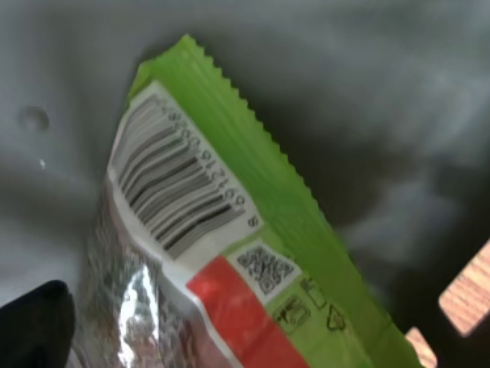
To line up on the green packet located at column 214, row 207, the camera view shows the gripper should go up.
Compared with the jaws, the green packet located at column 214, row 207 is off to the left.
